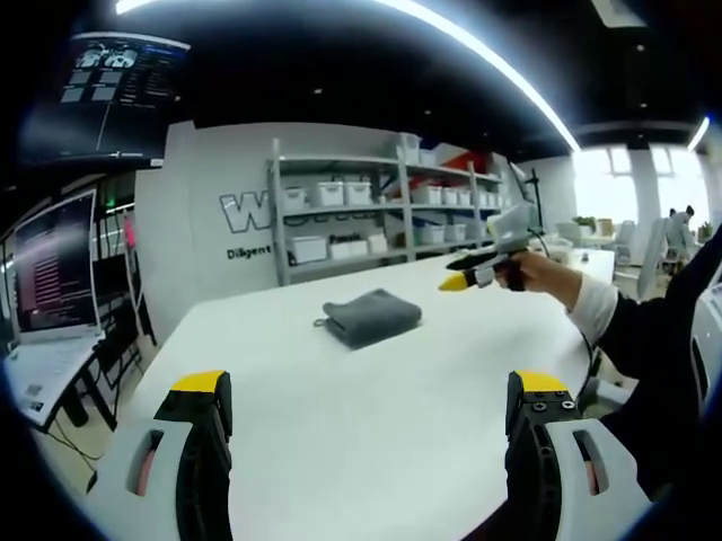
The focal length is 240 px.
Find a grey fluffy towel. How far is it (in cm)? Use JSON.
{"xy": [377, 316], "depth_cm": 48.5}
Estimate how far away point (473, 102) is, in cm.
260.3
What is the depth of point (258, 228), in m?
2.538
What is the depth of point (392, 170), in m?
3.106
